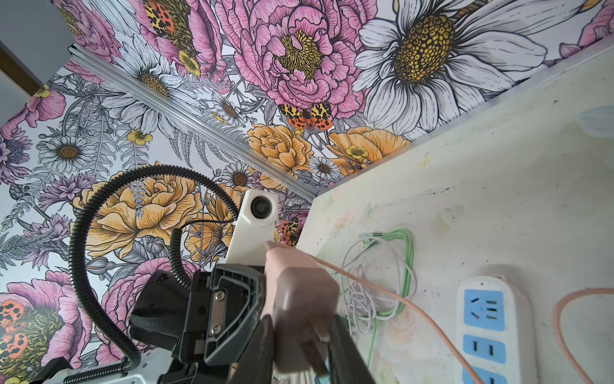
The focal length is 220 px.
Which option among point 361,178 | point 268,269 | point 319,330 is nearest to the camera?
point 319,330

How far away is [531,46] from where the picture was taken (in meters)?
0.297

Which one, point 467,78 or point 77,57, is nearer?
point 467,78

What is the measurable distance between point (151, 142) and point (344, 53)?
711 mm

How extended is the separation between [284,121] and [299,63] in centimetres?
19.2

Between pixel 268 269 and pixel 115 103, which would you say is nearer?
pixel 268 269

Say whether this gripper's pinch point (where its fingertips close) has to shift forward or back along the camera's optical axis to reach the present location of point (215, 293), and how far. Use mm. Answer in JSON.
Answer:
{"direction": "forward", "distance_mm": 72}

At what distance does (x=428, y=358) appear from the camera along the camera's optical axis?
25.9 centimetres

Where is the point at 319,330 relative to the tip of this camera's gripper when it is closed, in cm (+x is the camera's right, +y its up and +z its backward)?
(0.9, 0.2, 0.6)

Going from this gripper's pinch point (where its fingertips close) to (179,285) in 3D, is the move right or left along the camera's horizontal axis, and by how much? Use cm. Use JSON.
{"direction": "left", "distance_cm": 13.1}

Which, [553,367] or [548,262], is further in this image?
[548,262]

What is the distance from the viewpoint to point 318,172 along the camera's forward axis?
2.667ft

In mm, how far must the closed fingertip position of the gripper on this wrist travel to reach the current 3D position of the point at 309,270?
23

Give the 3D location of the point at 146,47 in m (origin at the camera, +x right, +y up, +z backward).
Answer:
(-0.431, 0.408, -0.601)

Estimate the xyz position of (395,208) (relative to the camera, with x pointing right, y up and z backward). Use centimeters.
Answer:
(19.0, -1.0, -43.2)

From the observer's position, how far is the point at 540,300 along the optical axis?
199 millimetres

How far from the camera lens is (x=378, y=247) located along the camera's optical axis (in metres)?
0.423

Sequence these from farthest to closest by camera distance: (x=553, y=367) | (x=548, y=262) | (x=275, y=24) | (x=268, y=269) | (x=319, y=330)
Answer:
1. (x=275, y=24)
2. (x=548, y=262)
3. (x=553, y=367)
4. (x=268, y=269)
5. (x=319, y=330)

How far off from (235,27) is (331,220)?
0.506m

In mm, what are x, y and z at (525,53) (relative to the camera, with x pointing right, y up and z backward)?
(319, 199, -305)

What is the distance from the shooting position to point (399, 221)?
404 mm

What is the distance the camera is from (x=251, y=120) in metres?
0.700

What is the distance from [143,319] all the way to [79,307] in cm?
65.4

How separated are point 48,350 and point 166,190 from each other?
493 mm

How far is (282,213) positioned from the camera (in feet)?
2.971

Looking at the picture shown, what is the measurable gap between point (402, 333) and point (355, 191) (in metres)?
0.371

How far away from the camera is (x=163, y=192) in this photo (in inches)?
29.36
